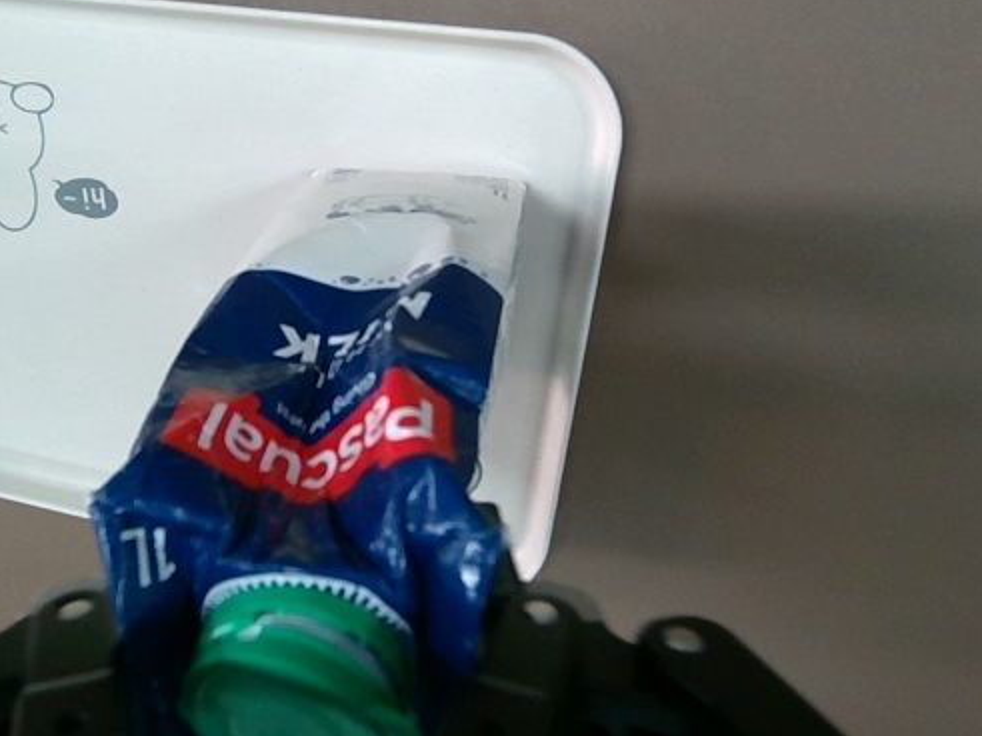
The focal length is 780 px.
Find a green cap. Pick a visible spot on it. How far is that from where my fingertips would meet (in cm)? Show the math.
Where the fingertips would meet: at (335, 544), depth ≈ 16.4 cm
Green cap: at (295, 661), depth ≈ 9.2 cm
Forward = object depth - fingertip depth = 9.2 - 16.4 = -7.2 cm
Right of the fingertips ≈ 0.0 cm
Down from the fingertips ≈ -1.2 cm
Straight-line distance = sqrt(forward^2 + right^2 + down^2) = sqrt((-7.2)^2 + 0.0^2 + (-1.2)^2) = 7.3 cm
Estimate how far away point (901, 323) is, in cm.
26.1
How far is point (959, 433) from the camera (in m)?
0.27
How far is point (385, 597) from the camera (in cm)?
9.6
